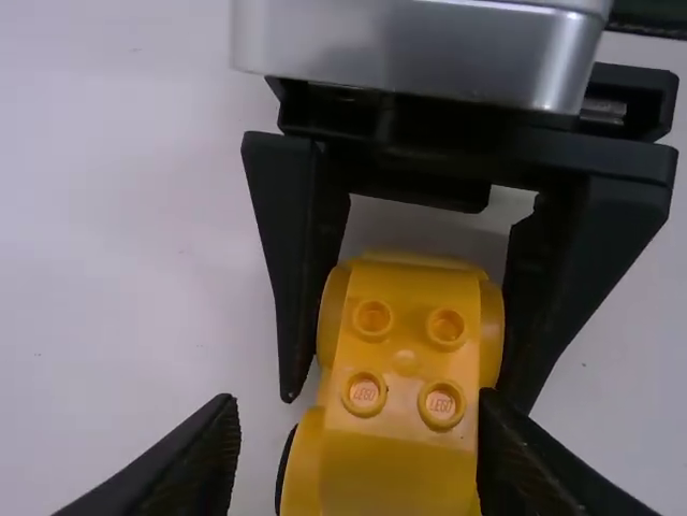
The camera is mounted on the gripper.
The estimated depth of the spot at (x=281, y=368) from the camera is 13 cm.
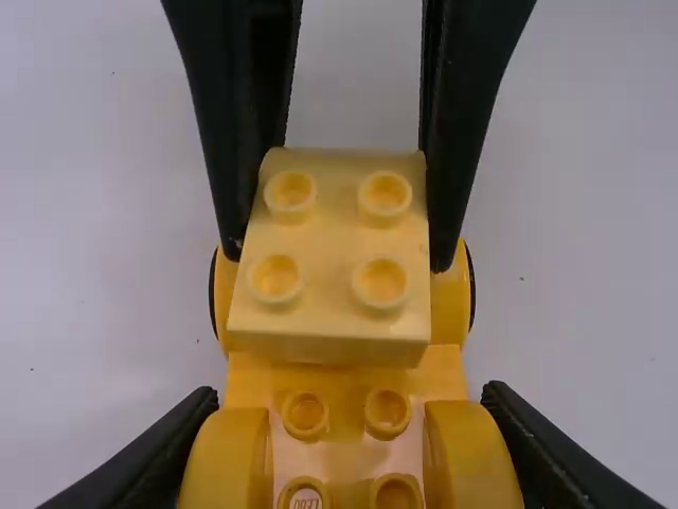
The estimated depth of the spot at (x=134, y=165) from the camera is 15 cm.
